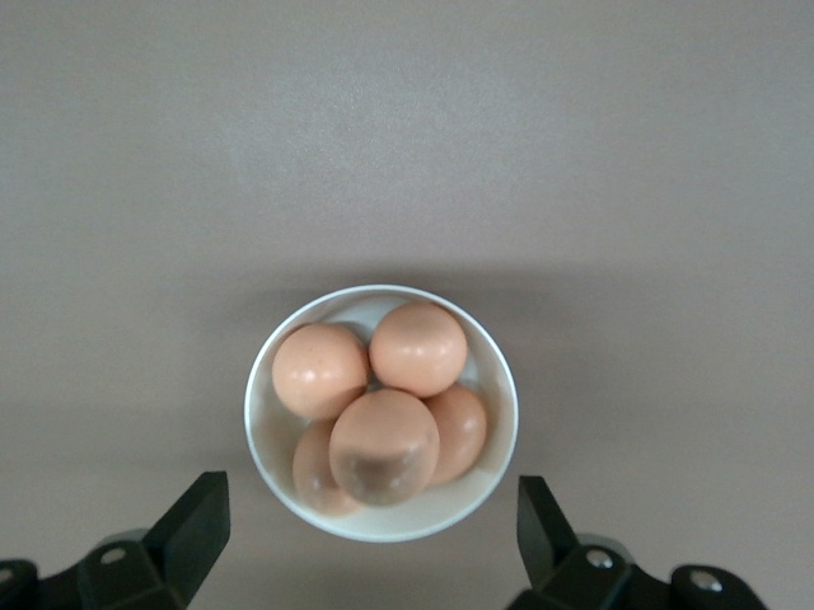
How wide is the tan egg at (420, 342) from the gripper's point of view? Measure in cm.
About 4.2 cm.
